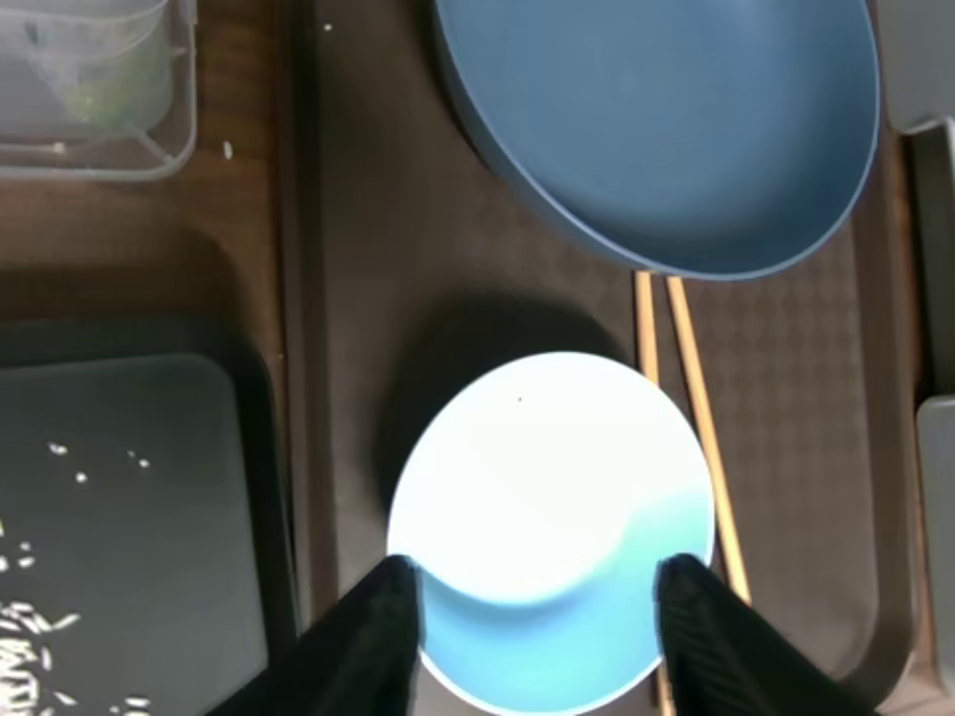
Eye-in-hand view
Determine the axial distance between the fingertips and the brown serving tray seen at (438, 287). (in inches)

The brown serving tray seen at (438, 287): 6.5 inches.

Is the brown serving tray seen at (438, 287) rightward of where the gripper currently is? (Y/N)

N

